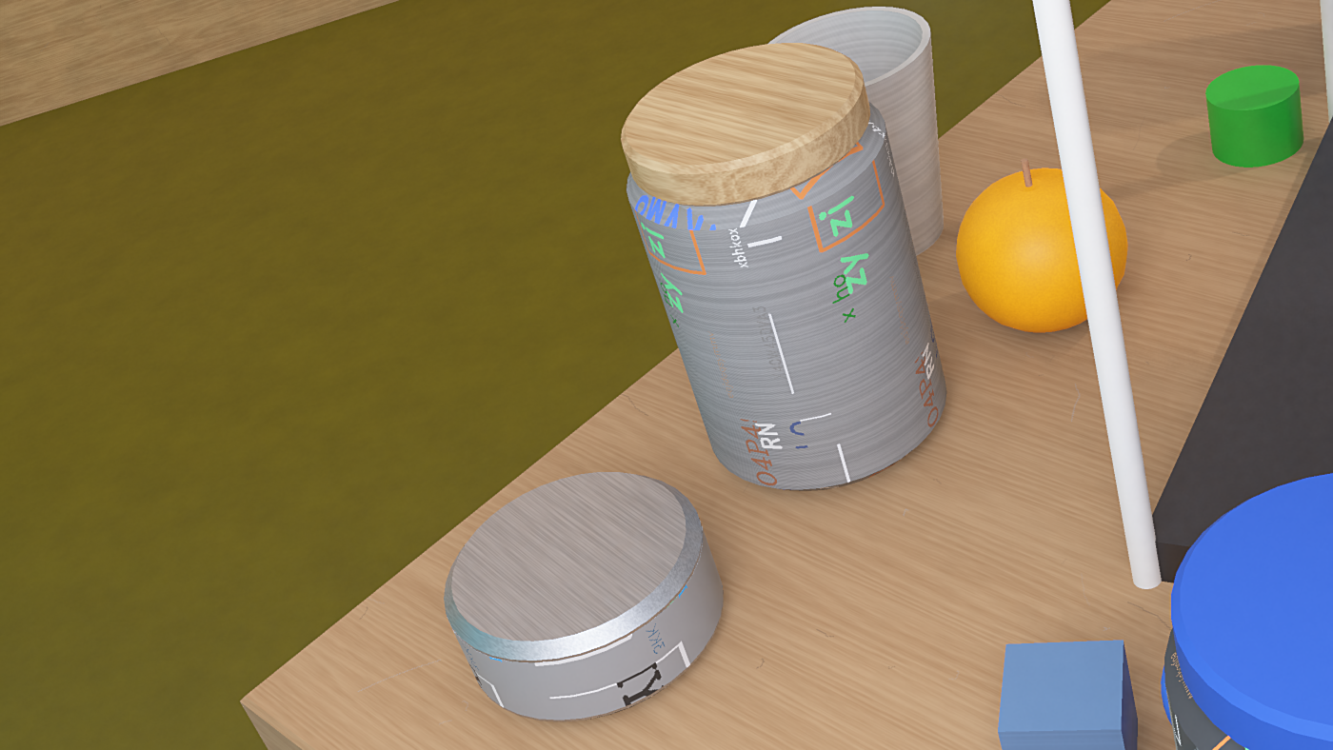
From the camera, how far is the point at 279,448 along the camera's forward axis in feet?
6.731

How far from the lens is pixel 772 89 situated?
1.849ft

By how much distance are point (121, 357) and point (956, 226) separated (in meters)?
1.815

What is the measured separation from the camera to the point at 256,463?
203.9 centimetres

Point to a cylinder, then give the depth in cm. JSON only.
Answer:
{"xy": [1255, 115], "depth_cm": 67.8}

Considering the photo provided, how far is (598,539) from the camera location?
563 millimetres

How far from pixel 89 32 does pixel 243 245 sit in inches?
31.42

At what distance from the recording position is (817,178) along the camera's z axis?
542mm

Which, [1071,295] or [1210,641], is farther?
[1071,295]

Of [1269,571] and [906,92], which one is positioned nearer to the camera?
[1269,571]

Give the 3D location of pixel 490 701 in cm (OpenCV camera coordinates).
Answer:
(-5.6, 10.4, 56.9)

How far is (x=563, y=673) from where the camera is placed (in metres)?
0.534

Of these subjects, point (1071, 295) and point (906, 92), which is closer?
point (1071, 295)

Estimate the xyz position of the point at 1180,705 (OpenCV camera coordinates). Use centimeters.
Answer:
(10.4, 6.7, 36.4)

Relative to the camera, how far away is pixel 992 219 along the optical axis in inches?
24.37

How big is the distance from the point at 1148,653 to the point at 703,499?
0.171 metres

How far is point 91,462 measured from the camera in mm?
2142

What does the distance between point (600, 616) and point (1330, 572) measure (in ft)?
0.774

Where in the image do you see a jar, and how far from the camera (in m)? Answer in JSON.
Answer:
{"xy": [785, 265], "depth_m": 0.549}
